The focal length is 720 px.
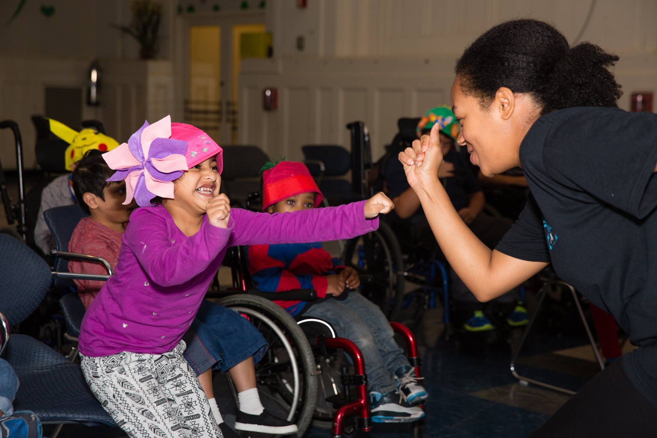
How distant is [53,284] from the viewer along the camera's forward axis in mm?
2601

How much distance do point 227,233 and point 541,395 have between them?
2102 mm

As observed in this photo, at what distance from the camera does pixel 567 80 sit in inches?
48.1

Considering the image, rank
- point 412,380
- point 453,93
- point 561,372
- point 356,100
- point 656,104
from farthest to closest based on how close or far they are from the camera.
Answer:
point 356,100
point 656,104
point 561,372
point 412,380
point 453,93

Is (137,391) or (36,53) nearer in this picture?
(137,391)

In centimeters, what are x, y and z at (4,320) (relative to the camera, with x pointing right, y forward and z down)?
(-77, 169, 24)

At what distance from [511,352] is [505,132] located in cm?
249

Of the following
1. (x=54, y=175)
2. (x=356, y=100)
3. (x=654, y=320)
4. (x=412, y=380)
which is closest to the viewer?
(x=654, y=320)

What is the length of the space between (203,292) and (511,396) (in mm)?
1738

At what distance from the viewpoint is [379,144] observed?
7.58 meters

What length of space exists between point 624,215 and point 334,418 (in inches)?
53.9

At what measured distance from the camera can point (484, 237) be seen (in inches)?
152

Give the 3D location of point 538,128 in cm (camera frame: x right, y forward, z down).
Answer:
(32, 108, -14)

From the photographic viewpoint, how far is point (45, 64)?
10.3 m

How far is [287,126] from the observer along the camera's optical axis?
8.47m

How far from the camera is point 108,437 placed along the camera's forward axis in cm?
249

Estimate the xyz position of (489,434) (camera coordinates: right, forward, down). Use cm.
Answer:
(58, 258, 77)

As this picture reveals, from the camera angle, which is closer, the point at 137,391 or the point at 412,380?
the point at 137,391

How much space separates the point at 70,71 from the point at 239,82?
3.34 meters

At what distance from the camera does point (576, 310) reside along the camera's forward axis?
4.06 meters

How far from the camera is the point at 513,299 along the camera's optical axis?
3891 mm

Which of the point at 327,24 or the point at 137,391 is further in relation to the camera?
the point at 327,24

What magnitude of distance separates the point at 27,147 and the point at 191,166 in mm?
9383
